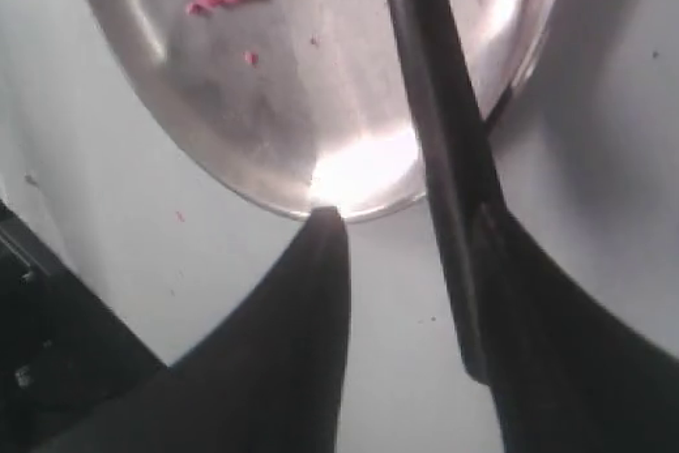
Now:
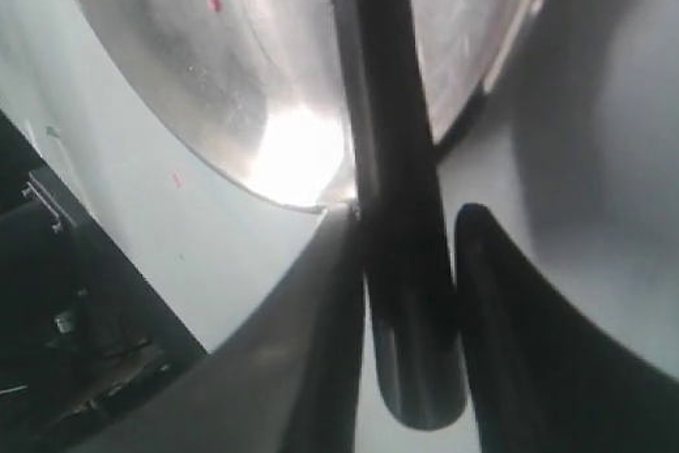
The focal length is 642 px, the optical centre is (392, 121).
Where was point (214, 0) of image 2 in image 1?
[252, 56]
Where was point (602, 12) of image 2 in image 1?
[574, 67]
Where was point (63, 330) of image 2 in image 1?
[21, 384]
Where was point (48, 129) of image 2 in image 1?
[27, 178]
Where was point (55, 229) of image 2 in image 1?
[26, 278]
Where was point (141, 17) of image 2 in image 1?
[175, 69]
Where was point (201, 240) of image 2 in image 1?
[199, 273]
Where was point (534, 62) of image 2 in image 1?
[526, 101]
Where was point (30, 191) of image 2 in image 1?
out of view
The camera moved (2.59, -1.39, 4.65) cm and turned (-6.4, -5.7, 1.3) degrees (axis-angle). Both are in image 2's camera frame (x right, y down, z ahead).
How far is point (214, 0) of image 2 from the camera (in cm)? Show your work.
Match in image 1: (252, 56)
Lens distortion: small
With the camera's turn undone = (252, 56) rotated by (6.4, 5.7, -1.3) degrees = (314, -13)
Parallax in x = 314 - 214 = 100 px
Pixels from centre = 314 - 392 = -78 px
Depth = (focal length · move right - pixels from centre · move ahead) / parallax = (642 · 2.59 - (-78) · 4.65) / 100 = (1662.78 - (-362.7)) / 100 = 2025.48 / 100 = 20.3 cm
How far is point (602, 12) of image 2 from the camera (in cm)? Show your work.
Match in image 1: (574, 67)
Lens distortion: small
With the camera's turn undone = (574, 67) rotated by (6.4, 5.7, -1.3) degrees = (647, -15)
Parallax in x = 647 - 602 = 45 px
Pixels from centre = 647 - 392 = 255 px
Depth = (focal length · move right - pixels from centre · move ahead) / parallax = (642 · 2.59 - 255 · 4.65) / 45 = (1662.78 - 1185.75) / 45 = 477.03 / 45 = 10.6 cm
